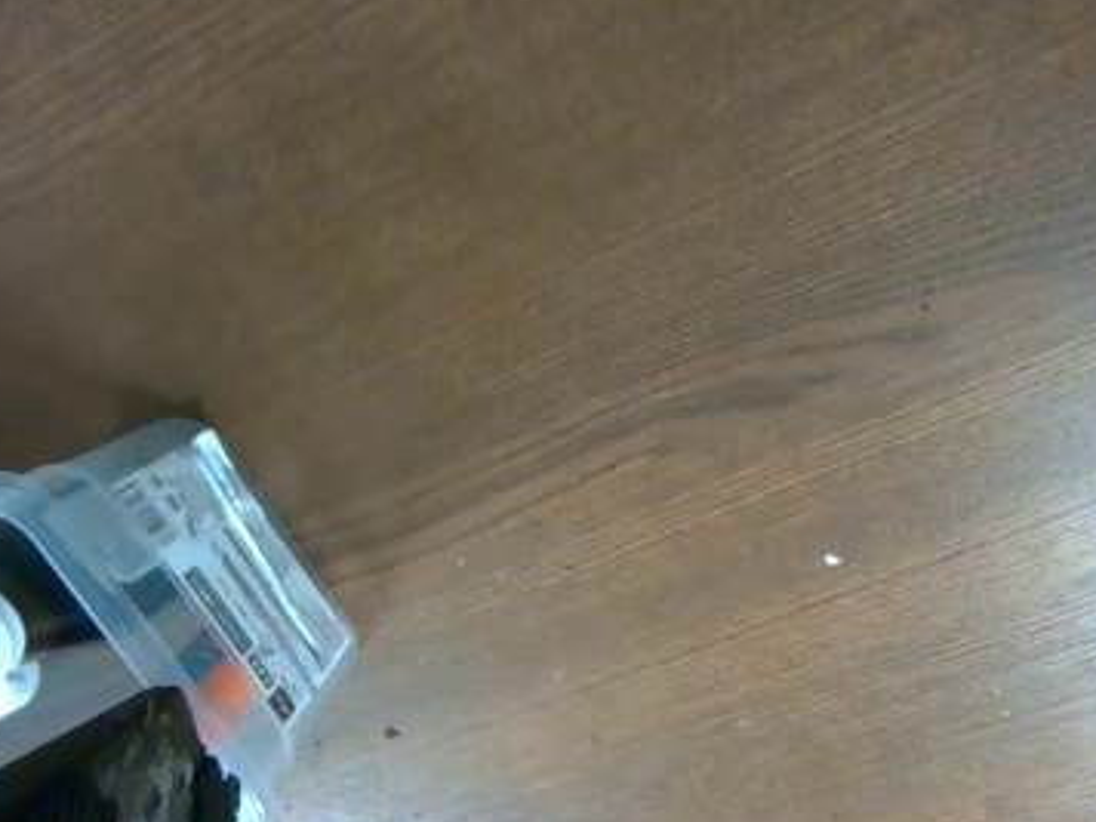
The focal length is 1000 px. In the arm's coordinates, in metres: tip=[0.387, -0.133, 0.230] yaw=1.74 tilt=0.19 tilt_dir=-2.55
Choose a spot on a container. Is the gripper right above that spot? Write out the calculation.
Container: pixel (130, 546)
Going straight down, the gripper lands at: (743, 304)
Gap right in the image ≈ -0.168 m
Gap up in the image ≈ -0.059 m
Image right, in the arm's axes = (cos(yaw), sin(yaw)) = (cos(1.74), sin(1.74)) = (-0.168, 0.986)
Image up, in the arm's axes = (-sin(yaw), cos(yaw)) = (-0.986, -0.168)
Move = gap right × image right + gap up × image up = -0.168 × (-0.168, 0.986) + (-0.059) × (-0.986, -0.168) = (0.086, -0.156) m
Goal = tip + move = (0.387, -0.133) + (0.086, -0.156) = (0.473, -0.289) m
Distance to move = √(0.086² + (-0.156)²) = 0.178 m
Lined up (within 0.02 m)? 0.178 ≥ 0.02, so no
